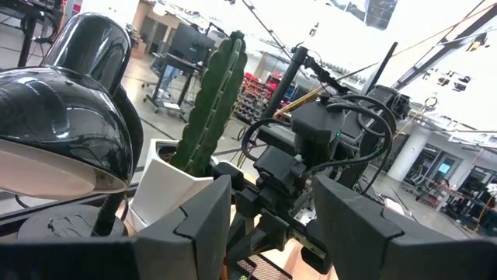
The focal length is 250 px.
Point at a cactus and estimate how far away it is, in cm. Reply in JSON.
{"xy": [223, 75], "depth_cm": 38.4}
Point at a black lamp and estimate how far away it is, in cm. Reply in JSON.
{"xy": [71, 132], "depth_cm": 16.9}
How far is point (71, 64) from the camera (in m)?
0.19
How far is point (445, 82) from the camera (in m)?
3.48
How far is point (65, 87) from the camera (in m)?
0.18
